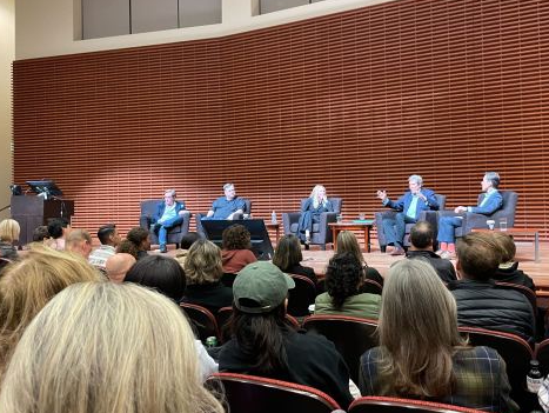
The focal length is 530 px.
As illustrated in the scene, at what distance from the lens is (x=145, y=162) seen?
11.4 meters

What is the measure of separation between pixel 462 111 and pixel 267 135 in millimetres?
3694

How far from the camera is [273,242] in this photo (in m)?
9.28

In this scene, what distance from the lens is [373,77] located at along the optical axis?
30.7ft

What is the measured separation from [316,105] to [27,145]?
6.81m

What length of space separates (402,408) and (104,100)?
11553 millimetres

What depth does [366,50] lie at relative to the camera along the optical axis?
9370 mm

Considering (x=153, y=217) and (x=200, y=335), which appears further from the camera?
(x=153, y=217)

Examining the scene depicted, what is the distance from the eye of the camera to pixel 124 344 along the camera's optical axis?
2.20ft

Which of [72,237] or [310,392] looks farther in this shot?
[72,237]

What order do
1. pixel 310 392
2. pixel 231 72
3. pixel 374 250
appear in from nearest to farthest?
pixel 310 392
pixel 374 250
pixel 231 72

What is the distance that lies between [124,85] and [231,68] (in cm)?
250

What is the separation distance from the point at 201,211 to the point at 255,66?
3.09m

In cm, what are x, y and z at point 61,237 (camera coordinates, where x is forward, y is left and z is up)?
(545, 212, -30)

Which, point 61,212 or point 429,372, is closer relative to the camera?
point 429,372

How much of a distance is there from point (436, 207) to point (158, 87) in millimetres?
6552

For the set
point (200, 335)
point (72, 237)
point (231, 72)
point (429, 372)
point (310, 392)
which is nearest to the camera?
point (310, 392)

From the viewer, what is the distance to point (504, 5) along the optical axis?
8.12 m

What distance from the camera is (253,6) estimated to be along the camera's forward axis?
10.4 m

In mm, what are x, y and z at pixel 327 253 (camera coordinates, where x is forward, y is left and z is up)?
(7615, -761, -674)

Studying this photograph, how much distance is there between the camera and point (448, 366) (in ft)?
5.23

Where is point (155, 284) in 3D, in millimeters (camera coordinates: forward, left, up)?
(2575, 563, -369)

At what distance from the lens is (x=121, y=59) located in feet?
37.7
